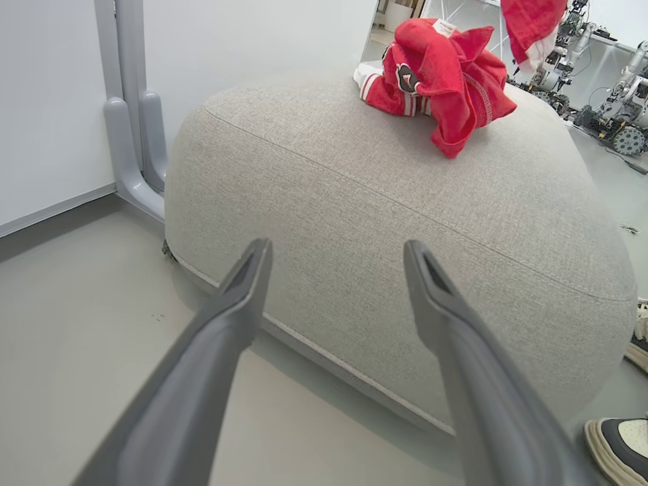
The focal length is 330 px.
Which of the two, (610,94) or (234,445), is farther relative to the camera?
(610,94)

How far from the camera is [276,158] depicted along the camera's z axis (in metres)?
0.34

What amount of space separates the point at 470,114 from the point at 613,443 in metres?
0.55

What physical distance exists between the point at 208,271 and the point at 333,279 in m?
0.19

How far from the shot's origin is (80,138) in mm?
519

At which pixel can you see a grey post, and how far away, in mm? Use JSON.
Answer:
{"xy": [129, 134], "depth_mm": 576}

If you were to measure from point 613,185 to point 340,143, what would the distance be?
8.212 ft

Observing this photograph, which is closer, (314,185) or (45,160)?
(314,185)

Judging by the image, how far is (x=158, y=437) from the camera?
5.4cm

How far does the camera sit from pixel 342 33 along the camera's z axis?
1076 millimetres

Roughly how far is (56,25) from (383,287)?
543 mm

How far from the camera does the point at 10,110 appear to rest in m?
0.42

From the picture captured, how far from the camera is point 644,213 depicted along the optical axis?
175.8 centimetres

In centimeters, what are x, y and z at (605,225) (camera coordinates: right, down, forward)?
(29.8, -1.9, 33.6)

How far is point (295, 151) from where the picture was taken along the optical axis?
33.8 centimetres

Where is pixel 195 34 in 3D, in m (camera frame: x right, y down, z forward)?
(-0.244, -0.399, 0.609)

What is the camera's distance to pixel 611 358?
11.23 inches

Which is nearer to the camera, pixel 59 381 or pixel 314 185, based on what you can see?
pixel 314 185
